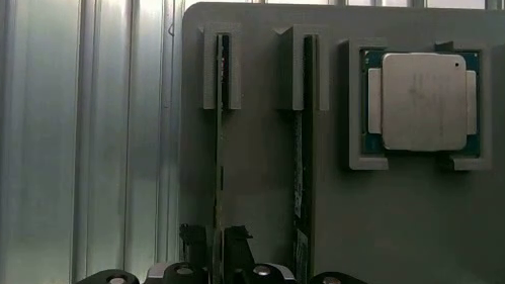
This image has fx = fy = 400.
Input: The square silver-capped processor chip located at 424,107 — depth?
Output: Roughly 172 mm from the viewpoint.
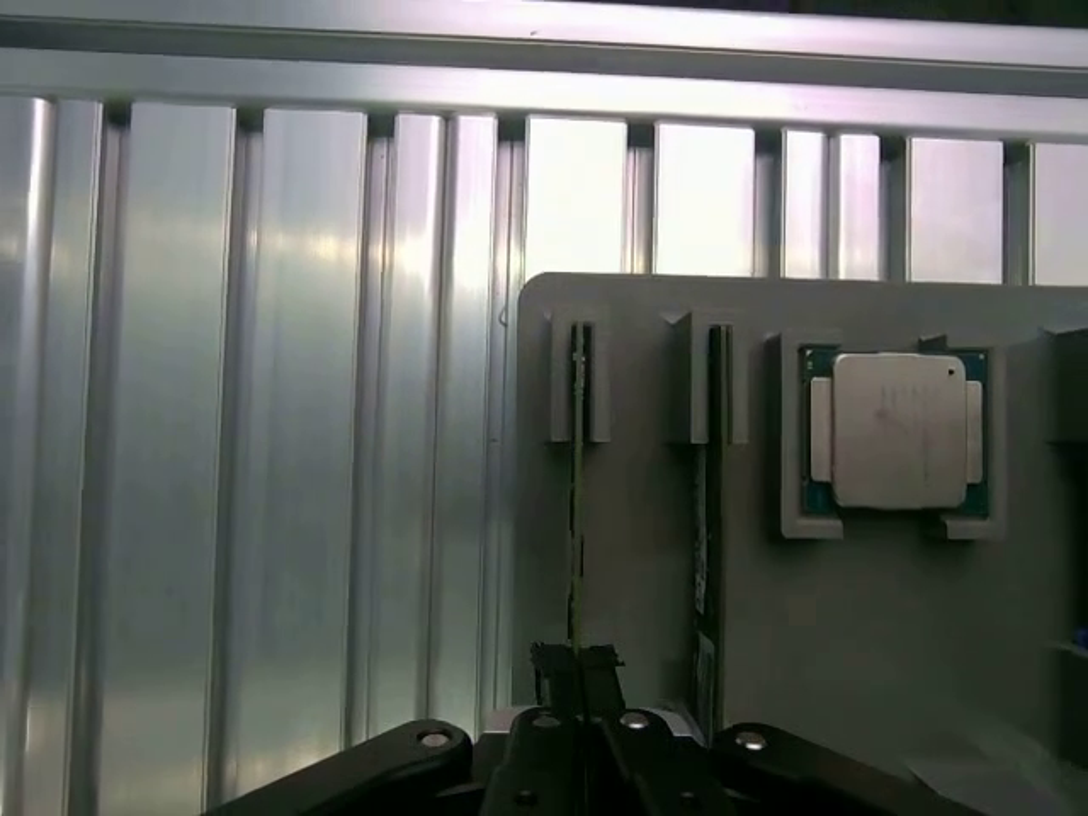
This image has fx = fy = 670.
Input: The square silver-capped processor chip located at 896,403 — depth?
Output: Roughly 184 mm from the viewpoint.
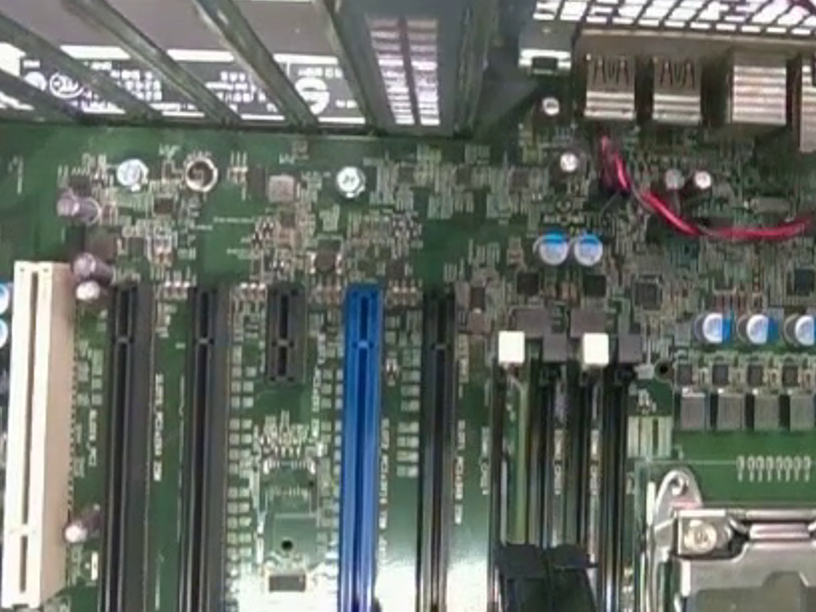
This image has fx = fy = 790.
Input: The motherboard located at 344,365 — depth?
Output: Roughly 213 mm from the viewpoint.
